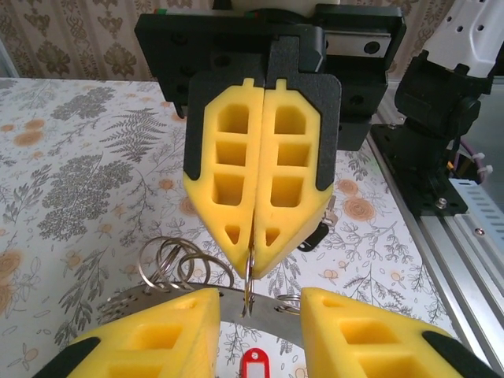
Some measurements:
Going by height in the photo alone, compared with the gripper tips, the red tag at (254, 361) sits lower.
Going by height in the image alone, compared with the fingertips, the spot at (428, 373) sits lower.
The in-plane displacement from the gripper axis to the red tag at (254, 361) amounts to 0.002 meters to the left and 0.165 meters down.
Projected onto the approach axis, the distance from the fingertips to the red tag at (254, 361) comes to 0.094 meters.
